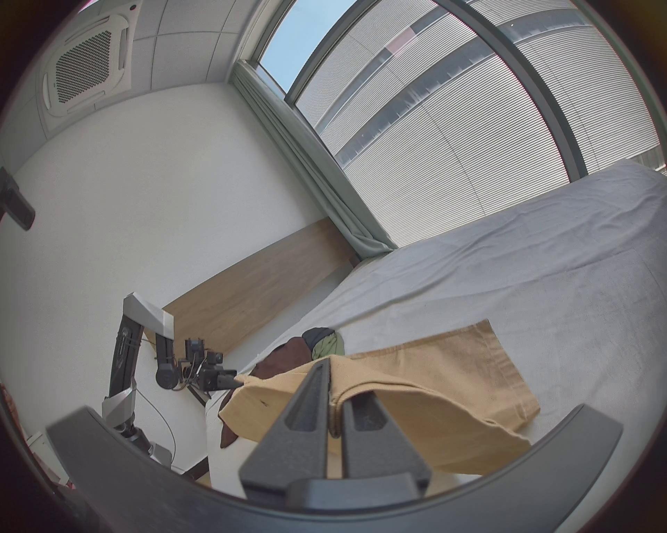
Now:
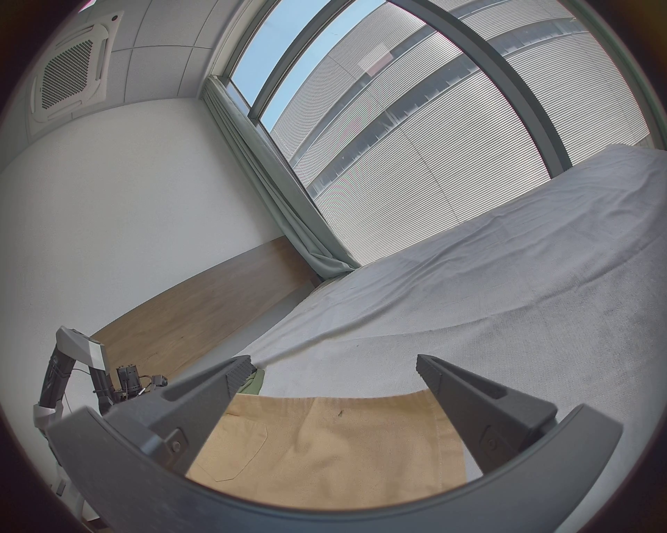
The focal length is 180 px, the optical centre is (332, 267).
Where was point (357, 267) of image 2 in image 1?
[396, 247]
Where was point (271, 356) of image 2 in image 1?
[343, 321]
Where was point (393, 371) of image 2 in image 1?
[458, 316]
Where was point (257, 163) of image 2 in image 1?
[300, 150]
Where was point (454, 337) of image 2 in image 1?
[493, 296]
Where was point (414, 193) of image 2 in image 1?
[450, 184]
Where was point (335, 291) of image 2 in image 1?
[380, 268]
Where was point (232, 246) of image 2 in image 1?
[281, 228]
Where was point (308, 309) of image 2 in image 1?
[358, 284]
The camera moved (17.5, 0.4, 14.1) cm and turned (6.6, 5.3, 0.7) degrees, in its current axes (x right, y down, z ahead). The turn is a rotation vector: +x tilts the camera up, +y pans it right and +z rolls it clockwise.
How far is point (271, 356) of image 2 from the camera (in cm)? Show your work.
Match in image 1: (343, 321)
Lens distortion: too large to triangulate
Depth by eye ≈ 52.0 cm
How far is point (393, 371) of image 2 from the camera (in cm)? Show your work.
Match in image 1: (458, 316)
Lens distortion: too large to triangulate
Depth by eye ≈ 23.3 cm
